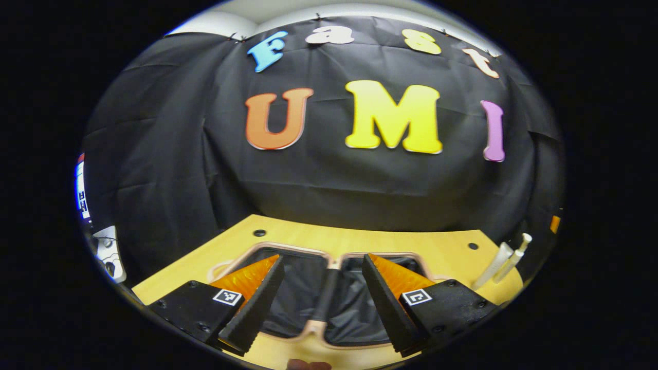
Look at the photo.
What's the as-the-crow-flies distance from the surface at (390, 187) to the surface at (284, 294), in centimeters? 47.1 cm
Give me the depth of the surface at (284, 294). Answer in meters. 0.228 m
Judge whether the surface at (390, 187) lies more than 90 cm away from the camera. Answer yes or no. No
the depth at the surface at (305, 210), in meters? 0.605 m
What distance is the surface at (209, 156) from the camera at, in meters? 0.598 m
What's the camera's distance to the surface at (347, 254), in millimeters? 350 mm
